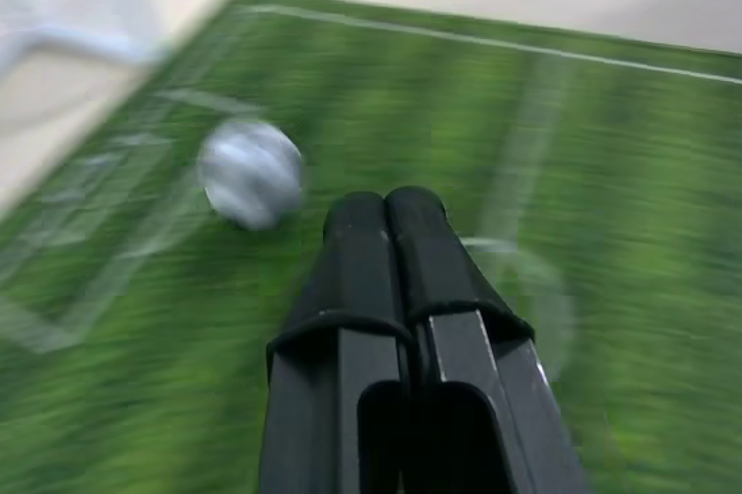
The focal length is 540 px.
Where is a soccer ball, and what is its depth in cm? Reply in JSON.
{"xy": [250, 163], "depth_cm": 12.6}
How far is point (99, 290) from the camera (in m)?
0.13
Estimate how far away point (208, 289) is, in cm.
12.3
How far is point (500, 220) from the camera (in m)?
0.12
